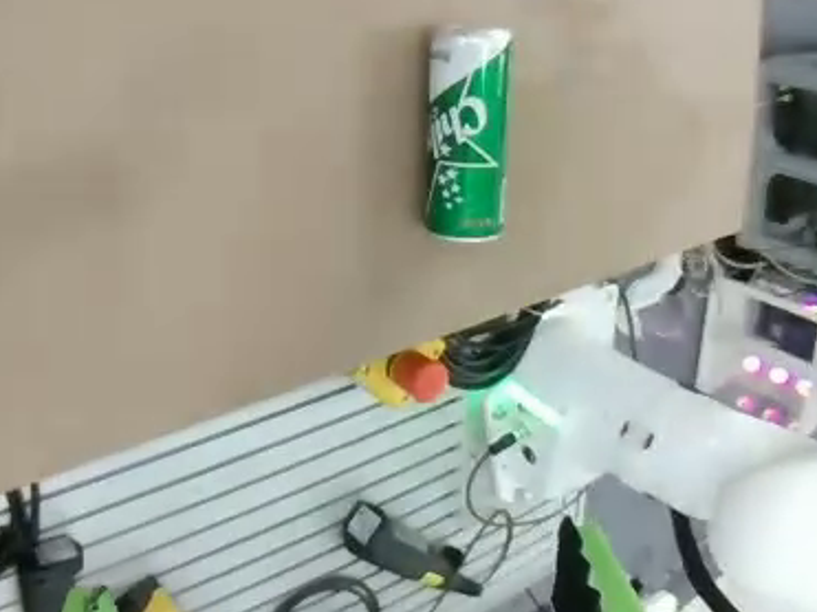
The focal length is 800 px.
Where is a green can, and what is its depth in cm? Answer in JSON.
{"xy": [467, 75], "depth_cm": 45.5}
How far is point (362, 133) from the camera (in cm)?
47.8
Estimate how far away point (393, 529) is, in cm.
79.6
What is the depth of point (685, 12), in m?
0.60
